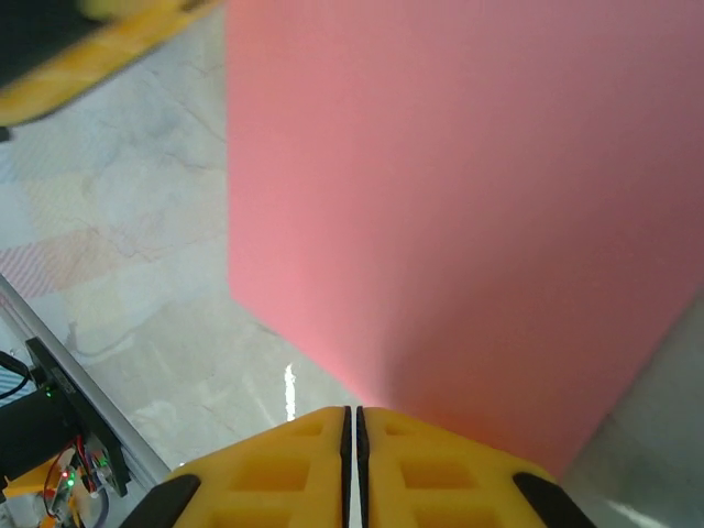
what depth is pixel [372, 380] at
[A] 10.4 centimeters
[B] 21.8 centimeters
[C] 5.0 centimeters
A

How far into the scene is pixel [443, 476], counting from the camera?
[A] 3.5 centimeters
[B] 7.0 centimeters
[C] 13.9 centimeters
B

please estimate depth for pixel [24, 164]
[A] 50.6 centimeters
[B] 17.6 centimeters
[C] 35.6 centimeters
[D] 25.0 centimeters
D

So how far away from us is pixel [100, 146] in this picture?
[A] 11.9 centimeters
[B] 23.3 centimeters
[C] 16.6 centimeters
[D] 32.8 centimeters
C

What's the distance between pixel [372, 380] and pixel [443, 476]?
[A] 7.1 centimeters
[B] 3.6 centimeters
B

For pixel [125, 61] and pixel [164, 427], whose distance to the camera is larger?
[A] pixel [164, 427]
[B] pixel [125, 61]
A

